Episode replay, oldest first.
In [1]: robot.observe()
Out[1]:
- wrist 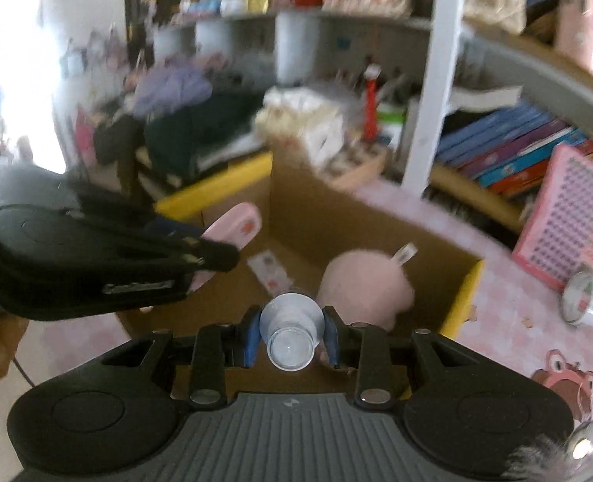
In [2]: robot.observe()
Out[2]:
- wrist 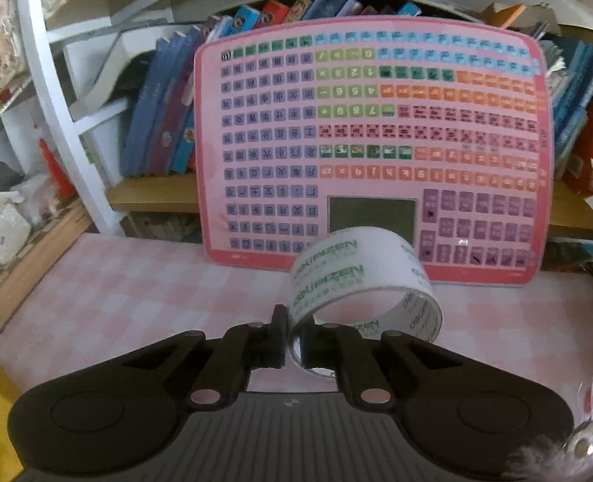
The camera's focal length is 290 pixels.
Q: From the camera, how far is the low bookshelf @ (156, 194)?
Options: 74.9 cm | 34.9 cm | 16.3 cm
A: 34.9 cm
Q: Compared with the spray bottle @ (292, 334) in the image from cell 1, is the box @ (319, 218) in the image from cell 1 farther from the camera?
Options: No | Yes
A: Yes
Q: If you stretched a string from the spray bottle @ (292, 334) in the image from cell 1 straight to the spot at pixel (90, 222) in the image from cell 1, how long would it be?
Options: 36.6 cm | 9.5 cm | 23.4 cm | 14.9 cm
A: 9.5 cm
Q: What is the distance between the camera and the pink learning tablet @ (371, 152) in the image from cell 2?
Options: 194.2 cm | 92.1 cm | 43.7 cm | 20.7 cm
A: 20.7 cm
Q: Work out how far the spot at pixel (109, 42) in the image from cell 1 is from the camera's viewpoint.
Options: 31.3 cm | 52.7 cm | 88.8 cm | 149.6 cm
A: 149.6 cm
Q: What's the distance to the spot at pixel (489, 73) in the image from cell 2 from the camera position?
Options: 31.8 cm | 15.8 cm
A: 15.8 cm
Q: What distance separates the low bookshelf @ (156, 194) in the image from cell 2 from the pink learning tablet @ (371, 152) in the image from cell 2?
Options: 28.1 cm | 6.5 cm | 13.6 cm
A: 28.1 cm
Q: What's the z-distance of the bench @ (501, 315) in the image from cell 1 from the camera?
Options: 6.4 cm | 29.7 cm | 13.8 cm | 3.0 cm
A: 29.7 cm
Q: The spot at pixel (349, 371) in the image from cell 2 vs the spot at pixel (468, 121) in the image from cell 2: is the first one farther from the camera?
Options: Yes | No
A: No
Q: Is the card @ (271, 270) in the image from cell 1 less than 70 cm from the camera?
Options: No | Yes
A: Yes
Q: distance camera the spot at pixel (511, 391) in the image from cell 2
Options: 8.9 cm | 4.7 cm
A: 4.7 cm
